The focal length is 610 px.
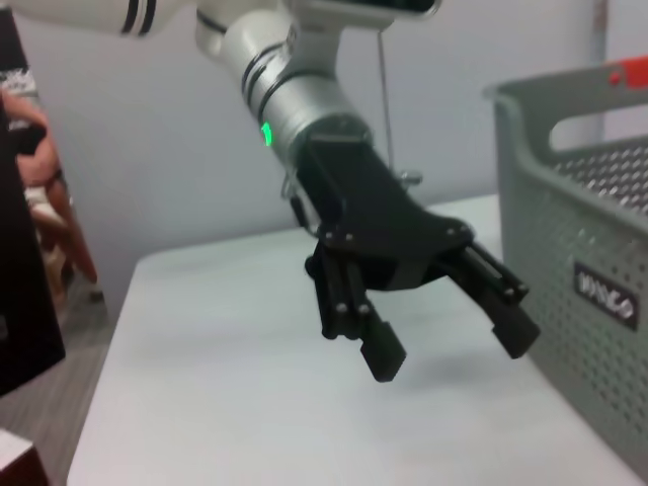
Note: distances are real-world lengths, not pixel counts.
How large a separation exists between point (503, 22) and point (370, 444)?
21.18 inches

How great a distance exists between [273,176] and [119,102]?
19.4 centimetres

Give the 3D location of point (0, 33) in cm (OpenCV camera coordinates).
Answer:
(-125.6, -81.1, 235.6)

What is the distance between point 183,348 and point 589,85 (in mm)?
390

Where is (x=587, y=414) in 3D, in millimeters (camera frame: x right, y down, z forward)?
(157, 103, 378)

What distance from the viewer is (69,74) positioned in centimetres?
68.3

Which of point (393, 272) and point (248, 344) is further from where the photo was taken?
point (248, 344)

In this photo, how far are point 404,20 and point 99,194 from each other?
0.414m

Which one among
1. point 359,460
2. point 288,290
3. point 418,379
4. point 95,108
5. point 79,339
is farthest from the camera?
point 79,339

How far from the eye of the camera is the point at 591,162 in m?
0.490

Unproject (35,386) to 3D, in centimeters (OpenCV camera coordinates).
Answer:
(-87.5, 41.7, 184.4)

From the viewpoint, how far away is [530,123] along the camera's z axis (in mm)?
464

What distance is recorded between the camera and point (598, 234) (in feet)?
1.062

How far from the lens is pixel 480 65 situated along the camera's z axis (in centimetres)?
73.9

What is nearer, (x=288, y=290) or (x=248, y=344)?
(x=248, y=344)

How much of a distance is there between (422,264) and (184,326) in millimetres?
302

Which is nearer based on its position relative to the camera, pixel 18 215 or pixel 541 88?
pixel 541 88

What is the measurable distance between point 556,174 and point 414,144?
423 mm

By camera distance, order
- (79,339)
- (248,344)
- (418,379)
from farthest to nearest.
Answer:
(79,339) → (248,344) → (418,379)

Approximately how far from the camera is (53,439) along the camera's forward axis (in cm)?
159.3

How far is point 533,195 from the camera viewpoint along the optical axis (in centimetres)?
38.6

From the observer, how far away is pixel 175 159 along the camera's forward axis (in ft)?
2.407

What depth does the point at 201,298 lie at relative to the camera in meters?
0.614
